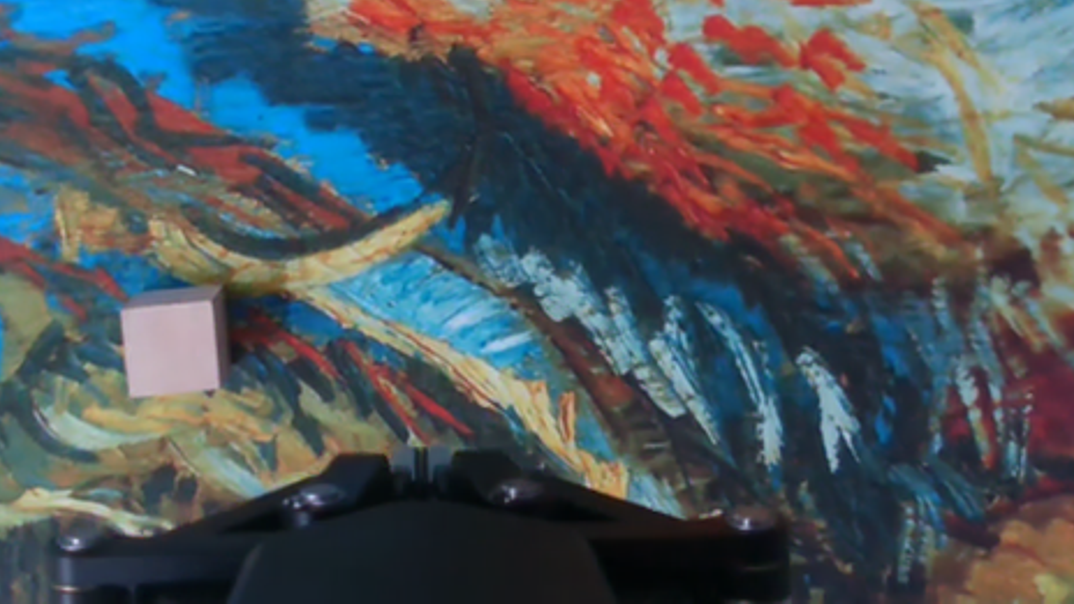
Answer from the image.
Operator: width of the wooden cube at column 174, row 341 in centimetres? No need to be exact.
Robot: About 3 centimetres
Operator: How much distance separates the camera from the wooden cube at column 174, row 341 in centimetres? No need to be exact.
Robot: About 34 centimetres
